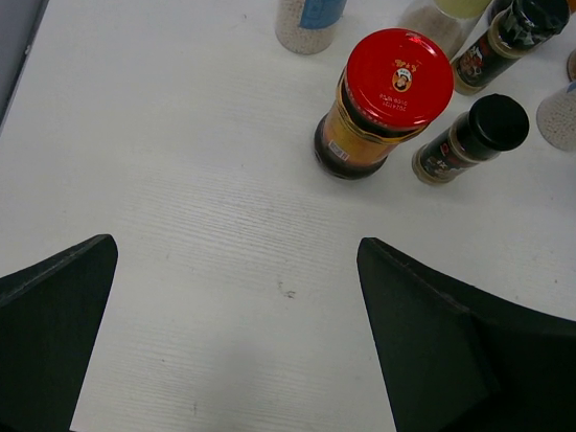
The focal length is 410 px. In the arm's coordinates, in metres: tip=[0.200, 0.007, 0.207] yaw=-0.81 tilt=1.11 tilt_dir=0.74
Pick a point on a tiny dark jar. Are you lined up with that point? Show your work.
Tiny dark jar: at (493, 128)
Spot straight below the gripper: (238, 272)
Error right in the image ≈ 0.168 m
Error up in the image ≈ 0.088 m
Image right, in the arm's axes = (cos(yaw), sin(yaw)) = (cos(-0.81), sin(-0.81)) = (0.689, -0.724)
Image up, in the arm's axes = (-sin(yaw), cos(yaw)) = (0.724, 0.689)
Move = error right × image right + error up × image up = 0.168 × (0.689, -0.724) + 0.088 × (0.724, 0.689) = (0.179, -0.061) m
New position = tip + move = (0.200, 0.007) + (0.179, -0.061) = (0.379, -0.054) m
Length of the move = √(0.179² + (-0.061)²) = 0.189 m
Lined up (within 0.02 m)? 0.189 ≥ 0.02, so no
